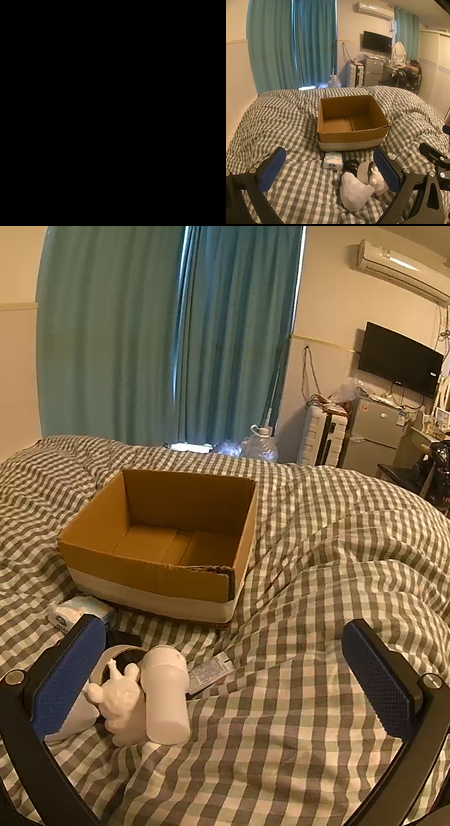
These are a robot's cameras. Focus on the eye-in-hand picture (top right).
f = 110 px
Is the tissue pack at pixel (333, 160) more than 0.6 m from where the picture was taken? Answer in JSON.
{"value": false}
Has pixel (334, 146) got more than 0.61 m of space between it and the camera? Answer in JSON.
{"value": false}
What's the distance to pixel (353, 37) from the camera position, in m? Answer in JSON.
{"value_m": 1.635}
Not the pixel distance, the real one: how far is pixel (368, 133) from the tissue pack at pixel (333, 160), in m? Answer in JSON.
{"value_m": 0.127}
